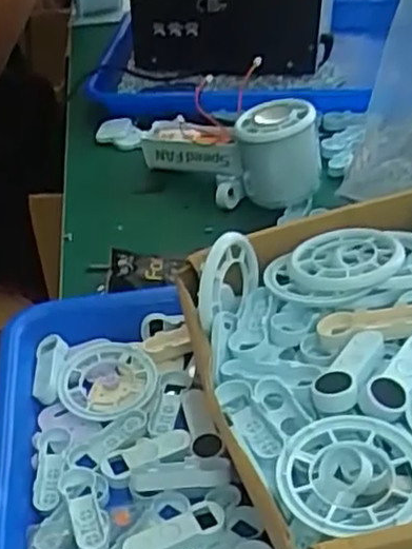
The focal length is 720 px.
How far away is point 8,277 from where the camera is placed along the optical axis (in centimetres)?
96.1

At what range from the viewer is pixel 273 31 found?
0.725m

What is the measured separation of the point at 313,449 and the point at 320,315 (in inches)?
3.42

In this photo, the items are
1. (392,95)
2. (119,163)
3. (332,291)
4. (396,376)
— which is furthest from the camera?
(119,163)

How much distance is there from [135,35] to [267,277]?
1.481 feet

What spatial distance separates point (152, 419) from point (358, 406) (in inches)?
5.10

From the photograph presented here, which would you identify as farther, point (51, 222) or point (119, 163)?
point (51, 222)

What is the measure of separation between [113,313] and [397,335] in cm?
18.4

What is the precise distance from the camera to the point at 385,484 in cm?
28.4

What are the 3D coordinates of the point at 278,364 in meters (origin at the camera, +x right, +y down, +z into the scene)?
(0.035, 0.043, 0.347)

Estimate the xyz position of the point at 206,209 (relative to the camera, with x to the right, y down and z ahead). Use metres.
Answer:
(-0.001, -0.050, 0.596)

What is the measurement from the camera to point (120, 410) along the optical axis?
1.309ft

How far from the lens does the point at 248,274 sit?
0.391 m

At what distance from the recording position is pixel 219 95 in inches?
26.53

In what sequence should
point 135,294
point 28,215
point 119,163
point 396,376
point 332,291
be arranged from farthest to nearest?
point 28,215
point 119,163
point 135,294
point 332,291
point 396,376

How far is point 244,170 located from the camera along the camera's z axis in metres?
0.563

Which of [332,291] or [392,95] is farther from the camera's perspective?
[392,95]

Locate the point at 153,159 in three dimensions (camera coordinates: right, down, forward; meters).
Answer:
(-0.045, -0.094, 0.628)

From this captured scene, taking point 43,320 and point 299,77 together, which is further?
point 299,77

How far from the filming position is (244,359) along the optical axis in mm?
354

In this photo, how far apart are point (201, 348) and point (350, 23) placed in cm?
56.0

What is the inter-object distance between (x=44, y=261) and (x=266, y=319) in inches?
21.99

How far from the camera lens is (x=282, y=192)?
0.562 metres
